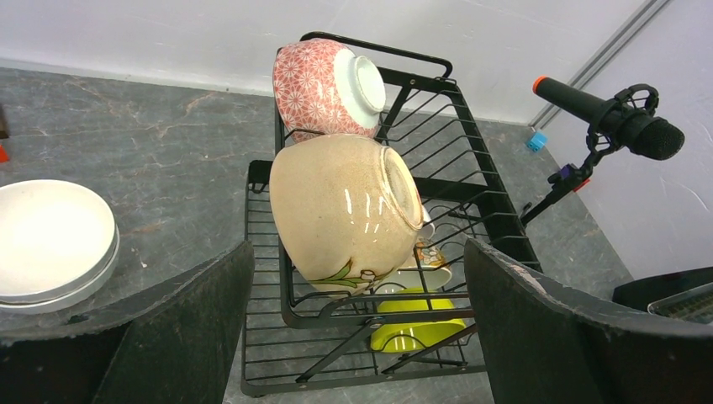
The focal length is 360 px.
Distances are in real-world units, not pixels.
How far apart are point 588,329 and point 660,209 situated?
33.80 inches

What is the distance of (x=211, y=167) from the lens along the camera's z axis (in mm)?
534

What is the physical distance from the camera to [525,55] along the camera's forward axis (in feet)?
2.546

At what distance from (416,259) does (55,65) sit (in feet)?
1.998

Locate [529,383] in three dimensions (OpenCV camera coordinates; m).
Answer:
(0.042, 0.046, 0.091)

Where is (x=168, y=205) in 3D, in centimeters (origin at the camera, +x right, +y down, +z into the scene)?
(-25.6, 0.3, 47.7)

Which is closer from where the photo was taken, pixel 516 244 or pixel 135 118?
pixel 516 244

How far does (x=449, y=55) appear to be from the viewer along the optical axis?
72.7 cm

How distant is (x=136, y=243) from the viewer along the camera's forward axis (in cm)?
43.5

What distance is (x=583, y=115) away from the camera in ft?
1.700

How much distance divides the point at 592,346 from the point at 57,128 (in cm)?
63.0

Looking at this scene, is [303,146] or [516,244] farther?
[516,244]

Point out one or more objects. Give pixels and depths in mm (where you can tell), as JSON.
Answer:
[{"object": "beige bowl", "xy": [340, 210], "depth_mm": 206}, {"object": "lime green bowl", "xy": [414, 327]}, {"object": "pale dish", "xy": [51, 244], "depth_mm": 321}, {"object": "pink patterned bowl", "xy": [324, 84], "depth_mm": 280}]

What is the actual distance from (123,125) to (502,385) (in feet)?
1.940

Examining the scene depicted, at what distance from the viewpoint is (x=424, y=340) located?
0.462 meters

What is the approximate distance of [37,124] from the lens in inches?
18.79

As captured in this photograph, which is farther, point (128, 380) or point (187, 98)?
point (187, 98)

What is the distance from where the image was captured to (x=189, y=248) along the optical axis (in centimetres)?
45.4
